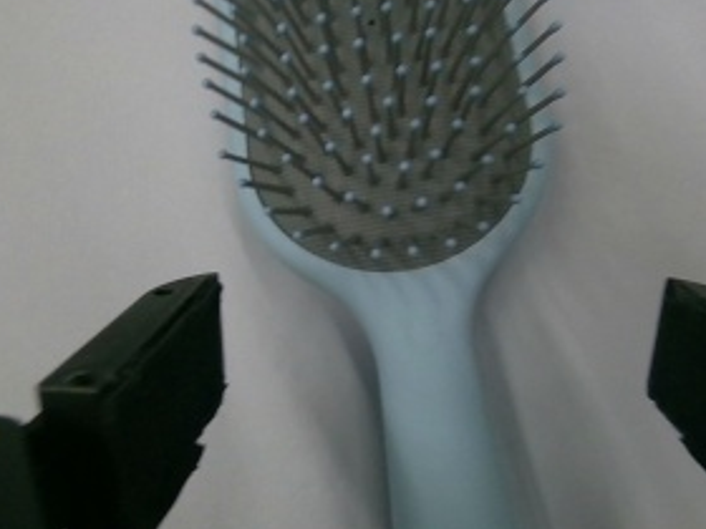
(1) So how far away from us is the spot at column 588, row 517 in this picture?
Solution: 0.120 metres.
(2) The spot at column 36, row 114 or the spot at column 467, row 507, farther from camera?
Solution: The spot at column 36, row 114.
(3) From the camera, how far is the spot at column 450, row 227?
Solution: 0.113 metres.
(4) Please compute the straight-line distance between the spot at column 588, row 517 and the spot at column 114, row 477.
Solution: 0.103 metres.
(5) Which is the more faraway one, the spot at column 639, row 119 or the spot at column 160, row 303?
Solution: The spot at column 639, row 119.
(6) How far is the spot at column 450, row 227 from the spot at column 160, row 303?
Solution: 0.058 metres.
(7) The spot at column 114, row 477 — depth?
Solution: 0.064 metres.
